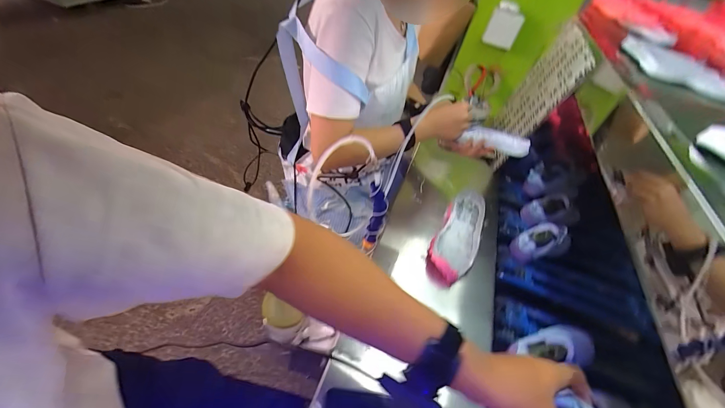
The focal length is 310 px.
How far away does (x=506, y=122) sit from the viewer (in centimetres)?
100.9

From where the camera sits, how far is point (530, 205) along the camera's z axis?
0.798 meters

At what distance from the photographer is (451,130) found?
2.073ft

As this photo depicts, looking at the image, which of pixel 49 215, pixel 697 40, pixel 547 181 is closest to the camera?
pixel 49 215

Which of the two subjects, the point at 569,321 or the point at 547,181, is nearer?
the point at 569,321

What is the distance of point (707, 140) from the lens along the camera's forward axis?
41.4cm

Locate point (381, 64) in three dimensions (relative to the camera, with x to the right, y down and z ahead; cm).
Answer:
(3.8, -27.1, 59.8)

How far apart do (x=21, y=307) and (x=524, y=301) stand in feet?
2.389

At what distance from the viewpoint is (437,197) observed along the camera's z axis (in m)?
0.843

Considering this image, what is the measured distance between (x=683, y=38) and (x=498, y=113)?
3.210ft

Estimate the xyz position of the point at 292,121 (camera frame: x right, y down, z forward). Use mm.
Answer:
(-196, -233, 868)

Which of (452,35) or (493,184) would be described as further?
(452,35)

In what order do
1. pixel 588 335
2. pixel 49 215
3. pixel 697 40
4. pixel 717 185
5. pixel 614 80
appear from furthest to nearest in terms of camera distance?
pixel 697 40
pixel 614 80
pixel 588 335
pixel 717 185
pixel 49 215

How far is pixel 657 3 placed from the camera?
93.3cm

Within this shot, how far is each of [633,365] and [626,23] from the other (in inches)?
42.57

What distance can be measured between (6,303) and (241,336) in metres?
1.159

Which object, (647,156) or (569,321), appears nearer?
(569,321)

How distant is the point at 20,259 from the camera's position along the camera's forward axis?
145mm

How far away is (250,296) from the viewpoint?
4.153 feet

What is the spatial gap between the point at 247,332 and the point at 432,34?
125.4cm

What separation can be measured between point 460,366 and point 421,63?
43.12 inches

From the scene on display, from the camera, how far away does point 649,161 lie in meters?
1.023

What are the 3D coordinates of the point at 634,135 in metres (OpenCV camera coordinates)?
(0.913, -0.231, 1.030)
